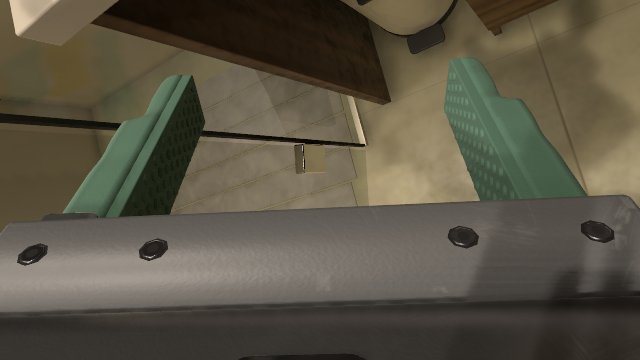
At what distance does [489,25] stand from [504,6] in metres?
0.069

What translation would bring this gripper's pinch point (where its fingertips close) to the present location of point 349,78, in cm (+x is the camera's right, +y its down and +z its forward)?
(5.8, -16.8, 72.3)

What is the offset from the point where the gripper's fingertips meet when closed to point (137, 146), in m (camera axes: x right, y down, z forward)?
(-0.050, 0.022, -0.039)

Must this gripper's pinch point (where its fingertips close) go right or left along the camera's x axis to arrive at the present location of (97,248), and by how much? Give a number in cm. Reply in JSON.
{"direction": "left", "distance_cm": 3.8}

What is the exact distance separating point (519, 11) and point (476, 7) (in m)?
0.118

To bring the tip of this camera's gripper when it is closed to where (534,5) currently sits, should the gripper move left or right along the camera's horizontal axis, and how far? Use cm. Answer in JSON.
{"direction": "right", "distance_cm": 36.8}

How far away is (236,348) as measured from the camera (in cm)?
5.8

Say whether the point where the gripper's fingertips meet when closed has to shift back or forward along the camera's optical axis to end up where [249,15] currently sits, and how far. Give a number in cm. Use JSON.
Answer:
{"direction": "forward", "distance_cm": 48.3}

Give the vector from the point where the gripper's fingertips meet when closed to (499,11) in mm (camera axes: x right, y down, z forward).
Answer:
(303, -253, 599)

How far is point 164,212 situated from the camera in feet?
0.416

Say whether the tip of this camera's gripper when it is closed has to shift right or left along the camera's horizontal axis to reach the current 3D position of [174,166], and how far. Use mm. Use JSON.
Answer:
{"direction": "left", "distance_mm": 44}

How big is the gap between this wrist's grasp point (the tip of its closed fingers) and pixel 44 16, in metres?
0.317

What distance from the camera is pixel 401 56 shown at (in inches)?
40.93

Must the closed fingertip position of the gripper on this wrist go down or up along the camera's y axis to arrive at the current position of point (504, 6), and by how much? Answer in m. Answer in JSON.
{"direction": "up", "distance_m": 0.255}

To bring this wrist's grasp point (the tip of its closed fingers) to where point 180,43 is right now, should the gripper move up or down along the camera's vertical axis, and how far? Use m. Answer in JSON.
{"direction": "up", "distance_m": 0.128}

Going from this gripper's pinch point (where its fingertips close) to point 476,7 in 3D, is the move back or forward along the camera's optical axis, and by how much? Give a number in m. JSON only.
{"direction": "forward", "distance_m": 0.557}

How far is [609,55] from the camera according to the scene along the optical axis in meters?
0.833

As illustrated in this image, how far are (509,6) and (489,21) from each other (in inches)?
1.88

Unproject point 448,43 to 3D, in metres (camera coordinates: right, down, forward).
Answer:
(0.281, -0.298, 0.984)

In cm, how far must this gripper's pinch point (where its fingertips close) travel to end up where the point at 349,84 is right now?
73.3
